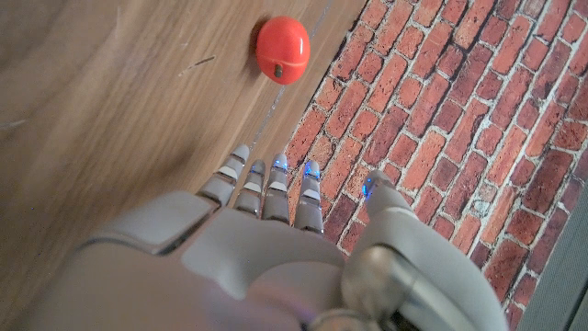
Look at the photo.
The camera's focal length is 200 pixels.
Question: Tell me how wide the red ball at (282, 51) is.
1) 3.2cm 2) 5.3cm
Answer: 2)

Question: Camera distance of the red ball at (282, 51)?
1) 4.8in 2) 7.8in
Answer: 2)

